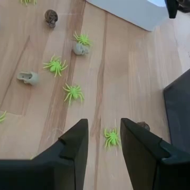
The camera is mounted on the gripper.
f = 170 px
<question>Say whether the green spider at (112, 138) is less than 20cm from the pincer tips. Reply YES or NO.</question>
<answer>YES</answer>
